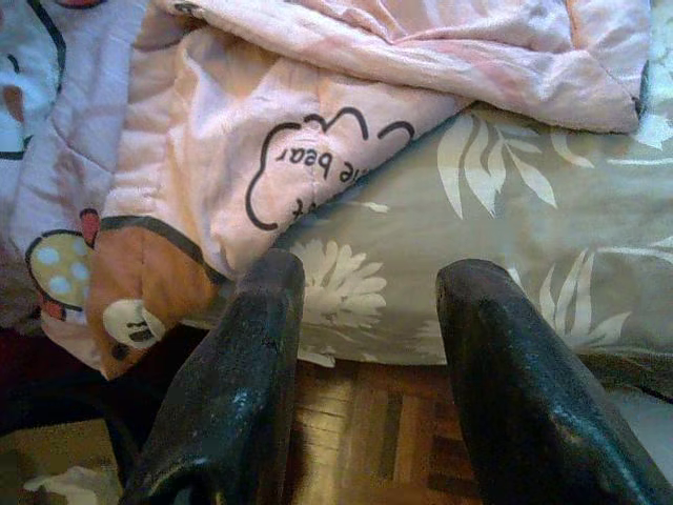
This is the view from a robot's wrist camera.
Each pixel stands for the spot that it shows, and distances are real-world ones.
d(the point at [157, 82], the point at [592, 112]): 33cm
the point at [351, 302] depth: 33cm
depth excess of the point at [146, 339] over the point at [592, 112]: 7cm
